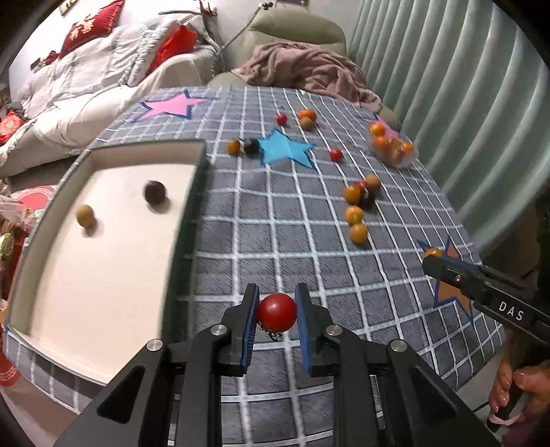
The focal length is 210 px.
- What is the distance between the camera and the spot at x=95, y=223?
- 18.1cm
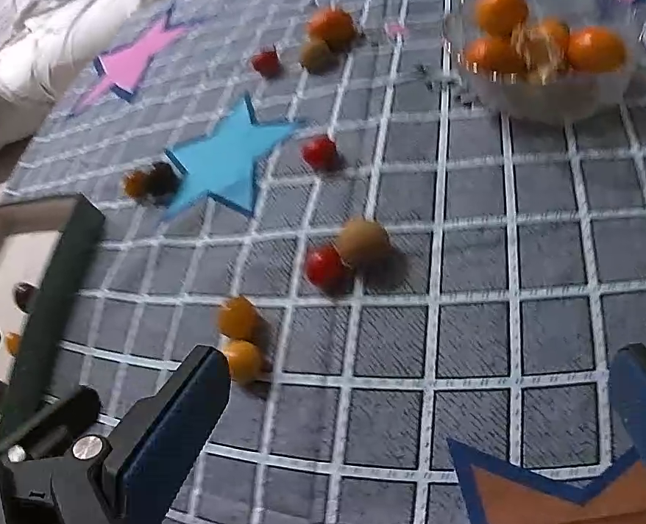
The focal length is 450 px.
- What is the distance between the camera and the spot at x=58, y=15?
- 138.2cm
